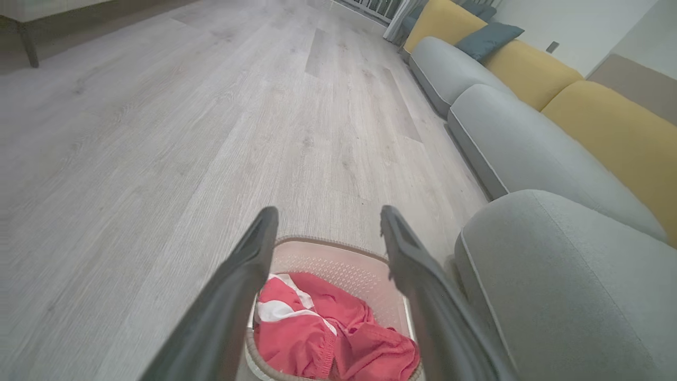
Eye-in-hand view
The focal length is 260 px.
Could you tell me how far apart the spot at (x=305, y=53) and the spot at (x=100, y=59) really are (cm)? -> Around 119.5 cm.
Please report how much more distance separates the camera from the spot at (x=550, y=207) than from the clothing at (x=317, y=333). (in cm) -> Around 18.8 cm.
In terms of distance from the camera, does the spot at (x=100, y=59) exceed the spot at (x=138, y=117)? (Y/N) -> Y.
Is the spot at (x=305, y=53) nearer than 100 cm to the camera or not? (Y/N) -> N.
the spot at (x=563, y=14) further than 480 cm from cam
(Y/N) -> N.
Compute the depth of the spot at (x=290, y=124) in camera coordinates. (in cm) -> Around 107.2 cm.
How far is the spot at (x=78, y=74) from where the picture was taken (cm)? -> Around 78.8 cm.
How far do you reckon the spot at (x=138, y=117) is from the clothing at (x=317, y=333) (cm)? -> Around 79.9 cm.
